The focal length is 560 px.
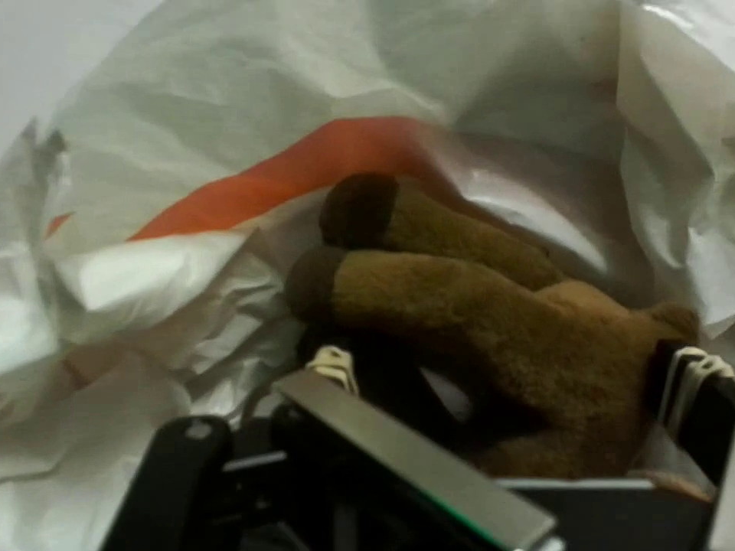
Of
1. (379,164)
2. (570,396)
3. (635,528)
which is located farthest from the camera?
(379,164)

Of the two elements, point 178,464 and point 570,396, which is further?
point 570,396

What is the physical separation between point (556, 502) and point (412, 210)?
9.2cm

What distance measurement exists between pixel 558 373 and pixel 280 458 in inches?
2.82

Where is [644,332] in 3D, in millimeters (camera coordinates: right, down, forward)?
(71, 15, 141)

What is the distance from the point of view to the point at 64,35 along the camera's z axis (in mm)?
201

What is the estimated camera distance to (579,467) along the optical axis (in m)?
0.13

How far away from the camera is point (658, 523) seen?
0.08m

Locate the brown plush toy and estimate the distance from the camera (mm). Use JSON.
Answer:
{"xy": [456, 298], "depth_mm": 138}

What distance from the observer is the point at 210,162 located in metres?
0.17

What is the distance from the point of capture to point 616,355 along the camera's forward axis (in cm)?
13.7

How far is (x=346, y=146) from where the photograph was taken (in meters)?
0.17

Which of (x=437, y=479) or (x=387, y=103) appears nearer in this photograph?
(x=437, y=479)

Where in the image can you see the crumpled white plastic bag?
(502, 70)

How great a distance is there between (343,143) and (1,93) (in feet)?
0.43

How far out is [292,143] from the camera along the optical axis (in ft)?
0.55

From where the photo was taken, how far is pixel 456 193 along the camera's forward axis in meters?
0.17

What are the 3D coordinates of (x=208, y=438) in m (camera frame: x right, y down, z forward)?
(-0.027, 0.028, 0.098)
